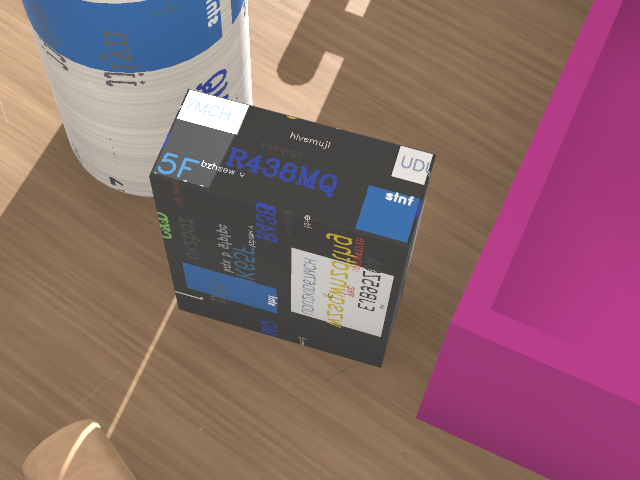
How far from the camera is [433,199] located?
35.5cm

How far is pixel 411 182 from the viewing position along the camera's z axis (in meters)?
0.259

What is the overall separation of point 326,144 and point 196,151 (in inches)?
1.33

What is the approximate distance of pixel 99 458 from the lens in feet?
0.933

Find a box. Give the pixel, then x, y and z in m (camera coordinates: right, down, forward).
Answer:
(288,224), at (-0.008, -0.004, 0.259)

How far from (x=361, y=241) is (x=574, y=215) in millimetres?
123

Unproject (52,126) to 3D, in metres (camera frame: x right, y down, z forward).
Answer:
(-0.096, -0.041, 0.365)

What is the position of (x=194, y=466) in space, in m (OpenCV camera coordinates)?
(-0.038, 0.069, 0.308)

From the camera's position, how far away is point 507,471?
310mm

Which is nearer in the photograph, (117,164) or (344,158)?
(344,158)

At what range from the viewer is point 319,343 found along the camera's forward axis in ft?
1.054

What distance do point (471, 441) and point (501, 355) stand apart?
0.222 feet

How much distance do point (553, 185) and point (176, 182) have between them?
15.4 centimetres

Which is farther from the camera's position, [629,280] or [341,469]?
[629,280]

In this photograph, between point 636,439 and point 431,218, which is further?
point 431,218

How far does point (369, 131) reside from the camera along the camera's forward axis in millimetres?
368

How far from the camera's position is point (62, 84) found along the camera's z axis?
1.002 ft

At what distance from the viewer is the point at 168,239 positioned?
28.8 cm
